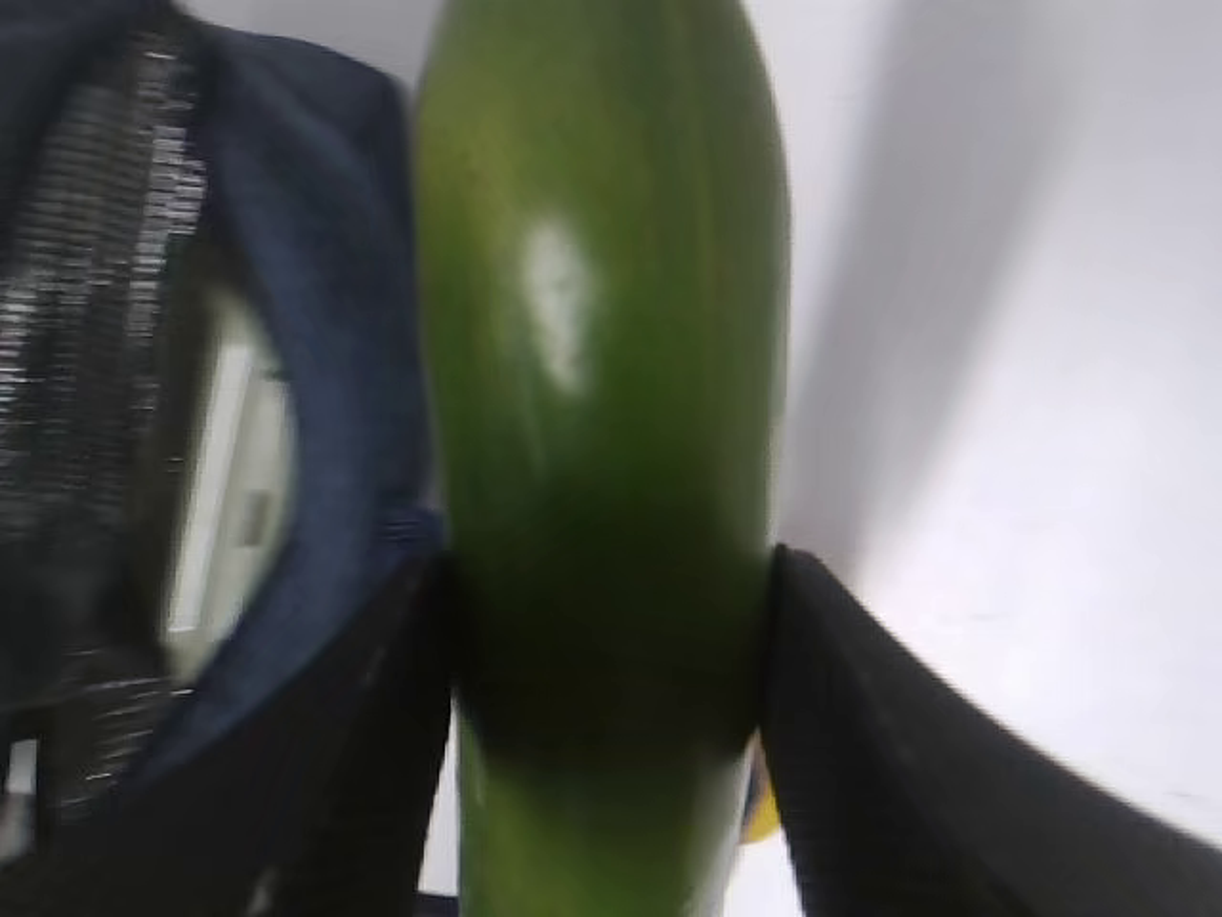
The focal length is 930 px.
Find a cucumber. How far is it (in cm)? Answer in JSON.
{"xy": [604, 199], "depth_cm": 8.8}
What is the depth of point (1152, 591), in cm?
24.9
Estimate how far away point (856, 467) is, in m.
0.277
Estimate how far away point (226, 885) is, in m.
0.058
